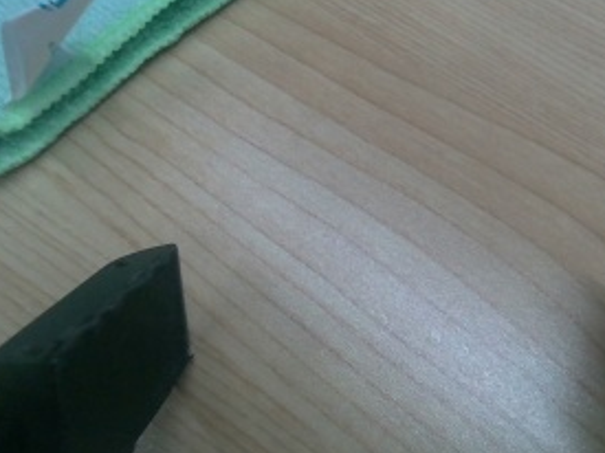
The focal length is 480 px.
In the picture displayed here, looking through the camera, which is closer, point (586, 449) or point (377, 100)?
point (586, 449)

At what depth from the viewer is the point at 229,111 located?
129 millimetres

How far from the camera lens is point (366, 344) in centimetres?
9.8

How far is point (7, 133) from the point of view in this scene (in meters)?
0.124

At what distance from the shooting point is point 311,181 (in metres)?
0.117

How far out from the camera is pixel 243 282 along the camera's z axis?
0.108 metres

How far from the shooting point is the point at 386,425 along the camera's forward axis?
0.091m

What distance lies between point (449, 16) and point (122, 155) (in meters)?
0.098

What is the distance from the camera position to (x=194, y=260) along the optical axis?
0.112 meters

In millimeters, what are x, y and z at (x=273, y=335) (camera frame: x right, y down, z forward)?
(-6, 23, 102)

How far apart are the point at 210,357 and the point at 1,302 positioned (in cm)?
4.9

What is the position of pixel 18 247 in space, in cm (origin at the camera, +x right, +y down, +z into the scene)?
(-6.4, 0.5, 11.9)

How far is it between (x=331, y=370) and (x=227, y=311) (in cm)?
2.6

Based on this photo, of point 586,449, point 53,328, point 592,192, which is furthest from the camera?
point 592,192

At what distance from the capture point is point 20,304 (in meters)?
0.112

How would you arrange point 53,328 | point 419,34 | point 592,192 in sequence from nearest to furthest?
1. point 53,328
2. point 592,192
3. point 419,34

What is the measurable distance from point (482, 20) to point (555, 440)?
0.112 m

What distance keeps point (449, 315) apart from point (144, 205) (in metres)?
0.075

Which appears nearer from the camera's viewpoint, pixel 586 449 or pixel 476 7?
pixel 586 449

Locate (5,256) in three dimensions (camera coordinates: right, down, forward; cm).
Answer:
(-6.7, 0.7, 11.8)

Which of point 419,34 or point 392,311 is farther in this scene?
point 419,34

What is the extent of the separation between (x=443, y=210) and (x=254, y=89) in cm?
6.0

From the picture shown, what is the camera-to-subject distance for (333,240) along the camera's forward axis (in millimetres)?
109
